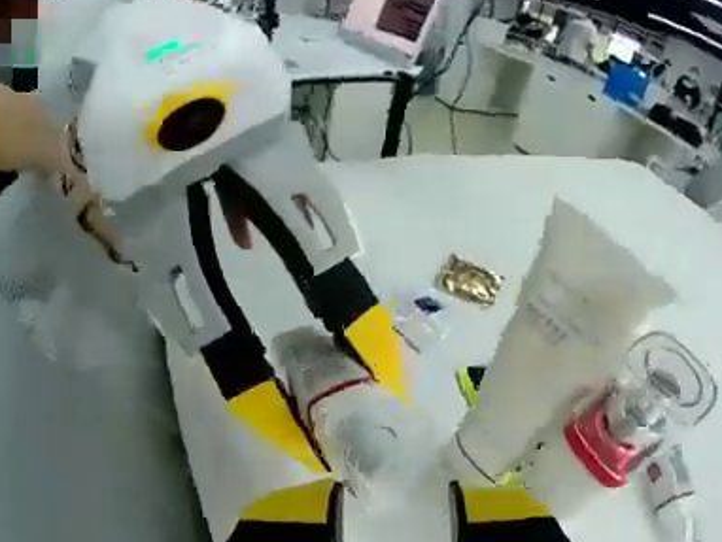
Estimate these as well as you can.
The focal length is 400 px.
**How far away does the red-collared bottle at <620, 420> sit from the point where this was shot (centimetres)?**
About 11.6 centimetres.

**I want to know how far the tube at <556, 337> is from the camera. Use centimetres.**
About 14.5 centimetres.

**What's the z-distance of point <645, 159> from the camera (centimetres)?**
About 221.8 centimetres.

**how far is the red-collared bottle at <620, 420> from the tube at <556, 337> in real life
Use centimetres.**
About 4.3 centimetres.

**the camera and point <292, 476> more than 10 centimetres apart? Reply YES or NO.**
YES.

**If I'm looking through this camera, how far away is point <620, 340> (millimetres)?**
About 122 millimetres.

